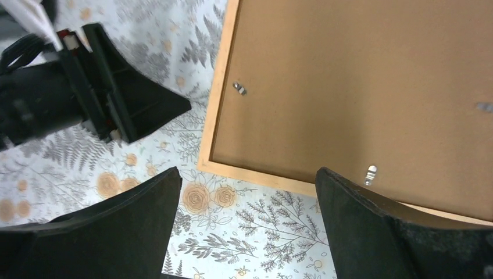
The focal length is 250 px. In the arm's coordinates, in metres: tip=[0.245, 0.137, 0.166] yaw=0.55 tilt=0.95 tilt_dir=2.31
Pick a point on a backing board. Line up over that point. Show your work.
Backing board: at (363, 74)
Spot straight below the gripper: (283, 163)
Offset right in the image ~ 0.092 m
Offset up in the image ~ 0.100 m
Image right, in the arm's axes = (cos(yaw), sin(yaw)) = (cos(0.55), sin(0.55)) = (0.853, 0.523)
Image up, in the arm's axes = (-sin(yaw), cos(yaw)) = (-0.523, 0.853)
Move = offset right * image right + offset up * image up = 0.092 * (0.853, 0.523) + 0.100 * (-0.523, 0.853) = (0.026, 0.133) m
Goal = tip + move = (0.245, 0.137) + (0.026, 0.133) = (0.271, 0.270) m
Length of the move = sqrt(0.026**2 + 0.133**2) = 0.136 m
Lined up to begin with (within 0.02 m)? 0.136 >= 0.02, so no
